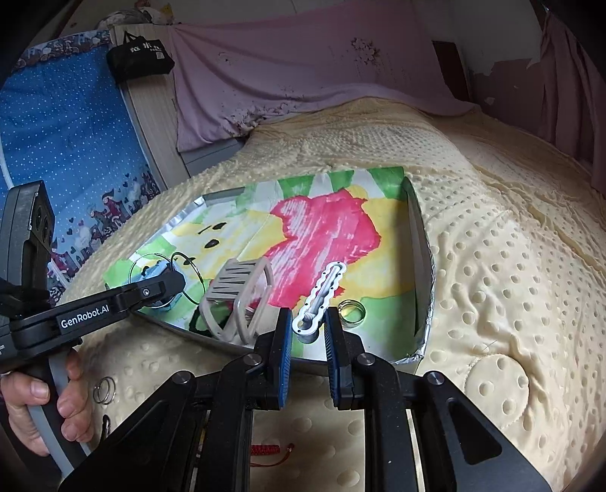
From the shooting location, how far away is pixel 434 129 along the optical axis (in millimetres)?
581

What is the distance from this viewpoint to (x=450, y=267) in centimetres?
17.1

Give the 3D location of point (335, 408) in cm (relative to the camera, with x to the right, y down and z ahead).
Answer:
(1.7, 8.5, 10.8)

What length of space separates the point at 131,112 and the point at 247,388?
1.498 m

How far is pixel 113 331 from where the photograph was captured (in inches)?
7.24

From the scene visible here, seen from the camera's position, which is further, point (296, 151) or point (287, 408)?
point (296, 151)

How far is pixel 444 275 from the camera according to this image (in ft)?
0.549

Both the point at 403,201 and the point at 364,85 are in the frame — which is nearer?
the point at 403,201

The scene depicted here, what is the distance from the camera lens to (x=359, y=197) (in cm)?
28.5

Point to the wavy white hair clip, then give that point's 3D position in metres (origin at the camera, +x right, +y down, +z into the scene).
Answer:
(322, 293), at (0.010, 0.022, 0.133)

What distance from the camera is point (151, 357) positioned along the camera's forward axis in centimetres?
15.7

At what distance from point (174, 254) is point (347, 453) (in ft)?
1.040

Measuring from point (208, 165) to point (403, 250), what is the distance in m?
1.388

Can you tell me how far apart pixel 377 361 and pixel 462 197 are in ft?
0.893

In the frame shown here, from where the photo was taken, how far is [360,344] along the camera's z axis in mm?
90

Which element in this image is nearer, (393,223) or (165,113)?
(393,223)

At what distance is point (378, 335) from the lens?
141 millimetres

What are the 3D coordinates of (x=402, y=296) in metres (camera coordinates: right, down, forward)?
(0.073, 0.031, 0.161)
